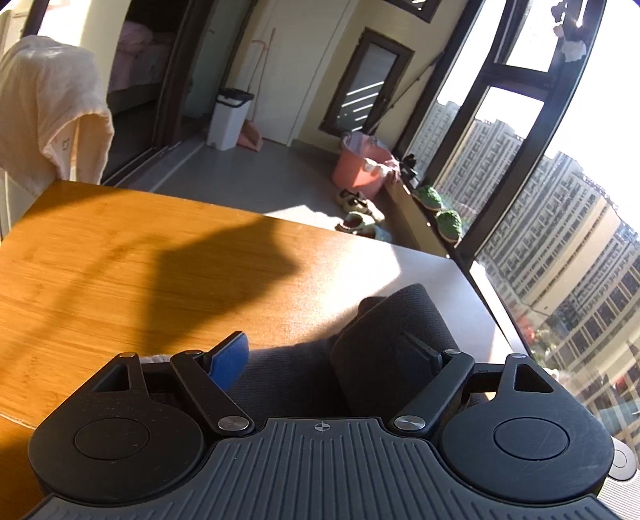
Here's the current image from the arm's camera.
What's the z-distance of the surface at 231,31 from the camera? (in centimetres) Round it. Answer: About 160 cm.
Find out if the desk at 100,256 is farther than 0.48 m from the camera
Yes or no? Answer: No.
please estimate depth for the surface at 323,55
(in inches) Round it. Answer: About 73 in.
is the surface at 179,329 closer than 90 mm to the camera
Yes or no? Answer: No.
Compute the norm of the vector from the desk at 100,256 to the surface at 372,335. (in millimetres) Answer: About 224 mm.
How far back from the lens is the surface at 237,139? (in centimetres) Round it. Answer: About 187 cm.
